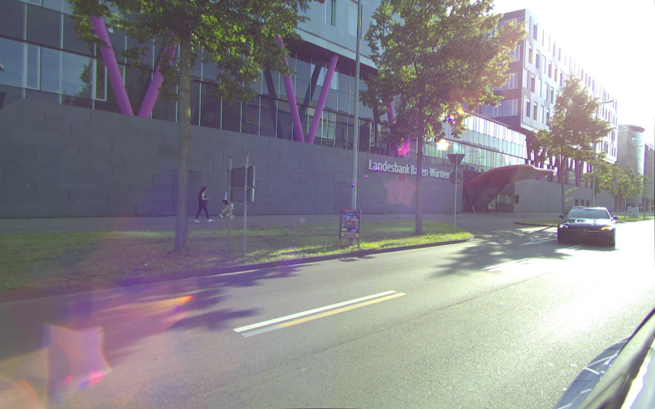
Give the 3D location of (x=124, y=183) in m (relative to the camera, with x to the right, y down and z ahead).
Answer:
(-9.82, -0.83, 16.75)

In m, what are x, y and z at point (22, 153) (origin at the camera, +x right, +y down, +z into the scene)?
(-12.74, -1.92, 14.33)

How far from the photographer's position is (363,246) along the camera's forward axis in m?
10.6

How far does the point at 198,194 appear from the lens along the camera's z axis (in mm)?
15691

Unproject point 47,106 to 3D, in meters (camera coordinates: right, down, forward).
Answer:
(-12.04, -3.97, 14.82)

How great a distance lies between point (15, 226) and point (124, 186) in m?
5.11

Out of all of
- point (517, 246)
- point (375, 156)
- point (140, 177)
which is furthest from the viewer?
point (375, 156)

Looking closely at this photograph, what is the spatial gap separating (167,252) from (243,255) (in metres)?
1.84

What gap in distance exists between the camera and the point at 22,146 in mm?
14321

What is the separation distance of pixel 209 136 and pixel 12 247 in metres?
12.0

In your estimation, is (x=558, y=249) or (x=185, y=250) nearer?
(x=185, y=250)

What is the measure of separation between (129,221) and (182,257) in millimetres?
8865

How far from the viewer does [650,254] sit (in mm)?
10221

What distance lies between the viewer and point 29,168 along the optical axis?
14496mm

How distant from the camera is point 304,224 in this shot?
16.0 m

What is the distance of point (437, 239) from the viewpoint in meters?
12.5

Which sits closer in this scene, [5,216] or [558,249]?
[558,249]

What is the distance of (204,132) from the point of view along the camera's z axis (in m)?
19.2

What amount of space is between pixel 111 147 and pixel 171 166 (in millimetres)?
2860

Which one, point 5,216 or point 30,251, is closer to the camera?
point 30,251

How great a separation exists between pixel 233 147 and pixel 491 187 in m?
39.5

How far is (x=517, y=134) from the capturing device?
48151 mm

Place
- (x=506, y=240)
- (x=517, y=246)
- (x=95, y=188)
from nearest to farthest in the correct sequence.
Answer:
(x=517, y=246) < (x=506, y=240) < (x=95, y=188)
